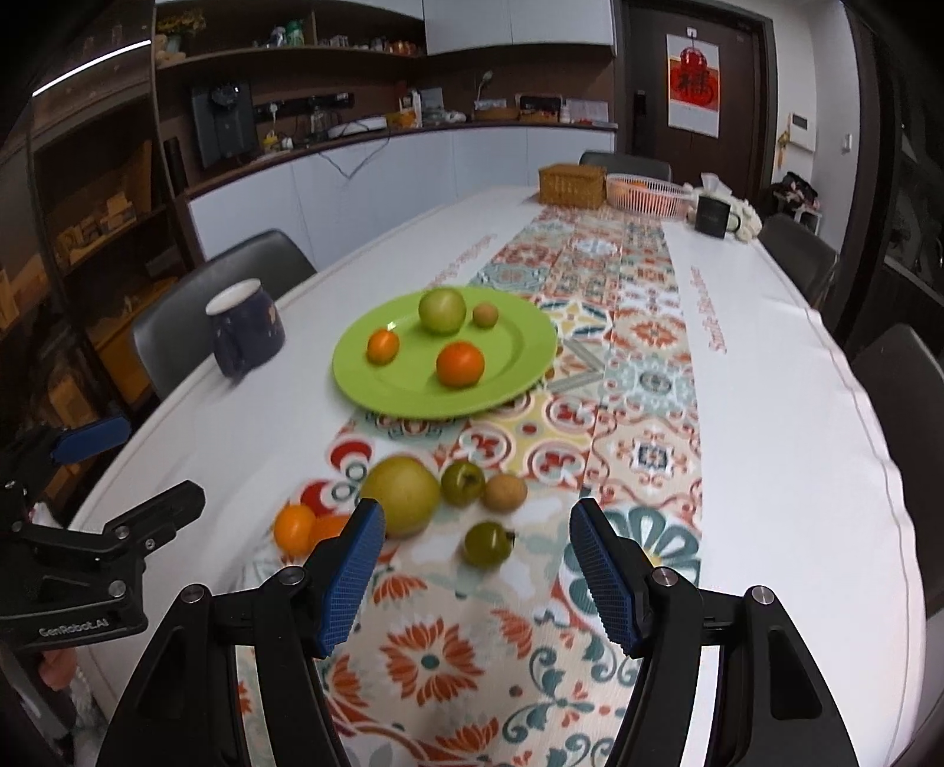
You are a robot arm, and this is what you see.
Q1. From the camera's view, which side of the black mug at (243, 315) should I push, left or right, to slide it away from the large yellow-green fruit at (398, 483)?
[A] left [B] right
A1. [B]

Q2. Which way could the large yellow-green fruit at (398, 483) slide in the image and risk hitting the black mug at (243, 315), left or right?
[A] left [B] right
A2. [A]

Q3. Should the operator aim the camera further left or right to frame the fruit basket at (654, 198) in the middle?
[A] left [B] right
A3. [B]

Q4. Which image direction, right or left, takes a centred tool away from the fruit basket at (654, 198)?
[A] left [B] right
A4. [A]

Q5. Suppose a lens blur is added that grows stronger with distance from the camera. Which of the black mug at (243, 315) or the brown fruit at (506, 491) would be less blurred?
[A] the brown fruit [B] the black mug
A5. [A]

